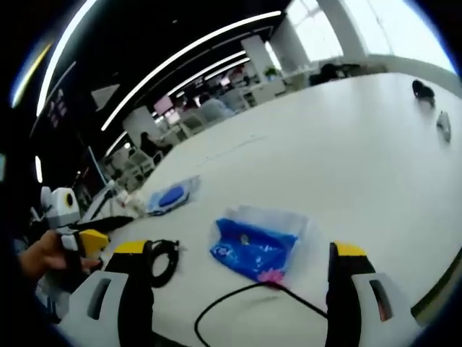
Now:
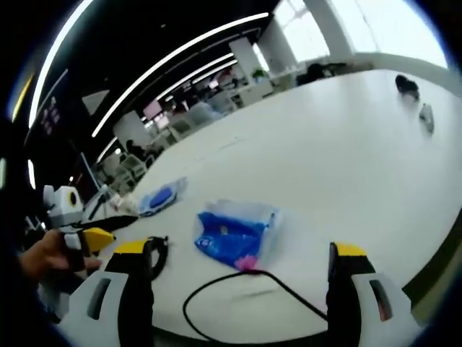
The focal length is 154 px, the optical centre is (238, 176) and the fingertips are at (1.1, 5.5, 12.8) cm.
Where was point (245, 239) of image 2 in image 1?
[269, 251]
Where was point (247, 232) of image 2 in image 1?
[272, 243]
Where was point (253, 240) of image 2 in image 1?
[277, 252]
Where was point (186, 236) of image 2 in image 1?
[200, 242]
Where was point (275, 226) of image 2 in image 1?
[304, 239]
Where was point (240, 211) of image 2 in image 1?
[264, 220]
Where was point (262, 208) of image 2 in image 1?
[290, 218]
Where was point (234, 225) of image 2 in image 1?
[258, 235]
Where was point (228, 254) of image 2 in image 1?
[249, 266]
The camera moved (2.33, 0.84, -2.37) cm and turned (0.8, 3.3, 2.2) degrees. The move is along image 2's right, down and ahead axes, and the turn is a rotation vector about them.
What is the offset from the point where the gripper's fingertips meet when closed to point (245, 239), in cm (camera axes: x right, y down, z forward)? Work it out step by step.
In image 1: (269, 251)
Lens distortion: too large to triangulate
Depth by eye ≈ 20.4 cm
Right of the camera ≈ 1.1 cm
Down from the camera ≈ 9.0 cm
Offset = (right, down, depth) - fingertips = (1.1, 9.0, 20.4) - (1.1, 5.5, 12.8) = (0.0, 3.5, 7.6) cm
Between the fingers? no
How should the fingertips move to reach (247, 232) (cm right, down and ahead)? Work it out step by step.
In image 1: (272, 243)
Lens distortion: too large to triangulate
Depth by eye ≈ 20.6 cm
Right of the camera ≈ 1.4 cm
Down from the camera ≈ 7.9 cm
Offset = (right, down, depth) - fingertips = (1.4, 7.9, 20.6) - (1.1, 5.5, 12.8) = (0.3, 2.4, 7.8) cm
Between the fingers? no
